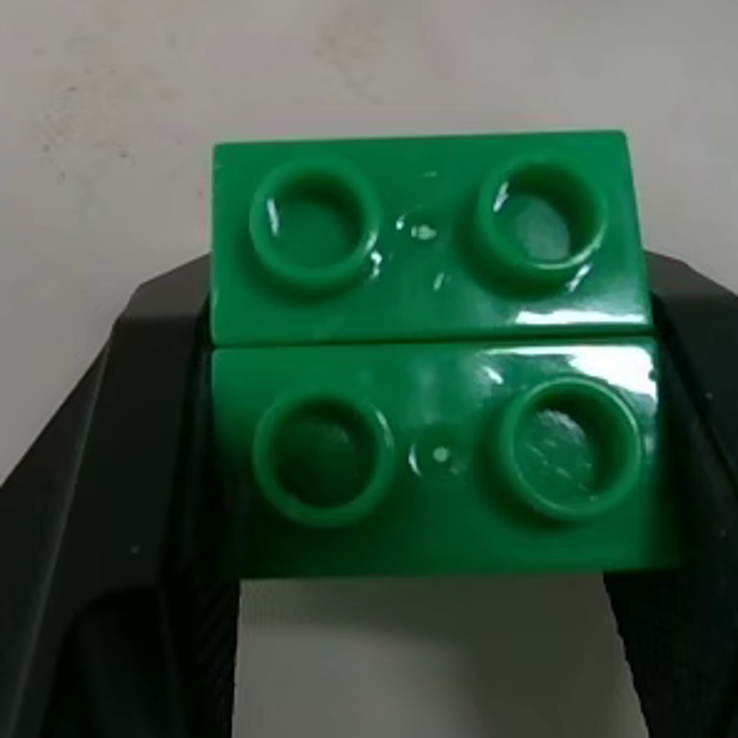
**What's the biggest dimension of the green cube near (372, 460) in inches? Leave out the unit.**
1.3

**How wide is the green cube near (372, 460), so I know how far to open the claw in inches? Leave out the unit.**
0.6

